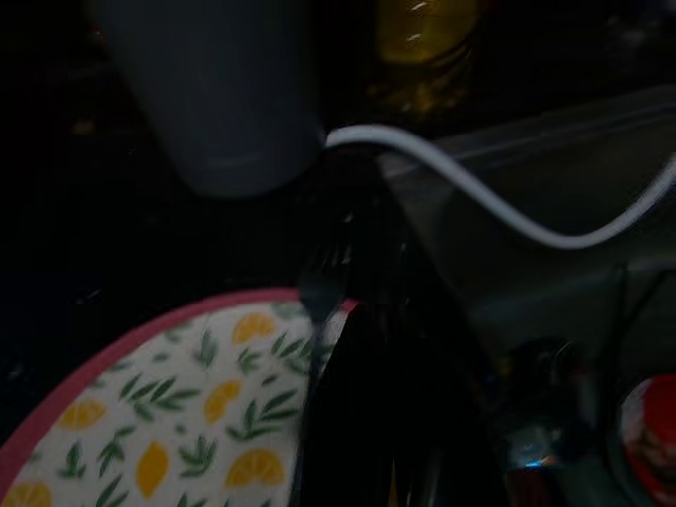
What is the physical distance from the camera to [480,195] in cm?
31.9

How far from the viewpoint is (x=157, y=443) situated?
0.18 meters

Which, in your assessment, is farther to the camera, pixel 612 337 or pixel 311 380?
pixel 612 337

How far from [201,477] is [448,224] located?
0.786 feet

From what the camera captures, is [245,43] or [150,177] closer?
[245,43]

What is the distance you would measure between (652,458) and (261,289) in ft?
1.21

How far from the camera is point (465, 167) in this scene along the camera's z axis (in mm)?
327

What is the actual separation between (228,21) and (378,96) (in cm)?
15.8

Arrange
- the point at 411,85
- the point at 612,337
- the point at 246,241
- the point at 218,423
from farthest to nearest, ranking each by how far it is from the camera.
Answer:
1. the point at 612,337
2. the point at 411,85
3. the point at 246,241
4. the point at 218,423

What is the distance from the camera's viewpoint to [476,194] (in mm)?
318

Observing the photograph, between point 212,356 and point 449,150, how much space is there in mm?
228

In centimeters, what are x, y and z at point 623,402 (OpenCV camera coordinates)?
(26.2, 13.8, 39.1)

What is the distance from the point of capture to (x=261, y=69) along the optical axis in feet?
0.72

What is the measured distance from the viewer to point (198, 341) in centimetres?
20.3

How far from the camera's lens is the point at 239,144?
245 mm

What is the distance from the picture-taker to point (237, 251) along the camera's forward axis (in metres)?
0.25

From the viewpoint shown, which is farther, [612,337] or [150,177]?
[612,337]

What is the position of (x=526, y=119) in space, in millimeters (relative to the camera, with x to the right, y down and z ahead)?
(148, -105, 335)

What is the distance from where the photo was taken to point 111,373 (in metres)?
0.20

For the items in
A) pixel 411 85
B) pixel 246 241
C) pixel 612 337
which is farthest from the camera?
pixel 612 337

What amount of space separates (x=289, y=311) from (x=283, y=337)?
0.01m

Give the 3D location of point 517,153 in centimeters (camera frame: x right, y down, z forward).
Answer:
(14.0, -7.9, 33.5)

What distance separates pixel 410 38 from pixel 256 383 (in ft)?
0.84
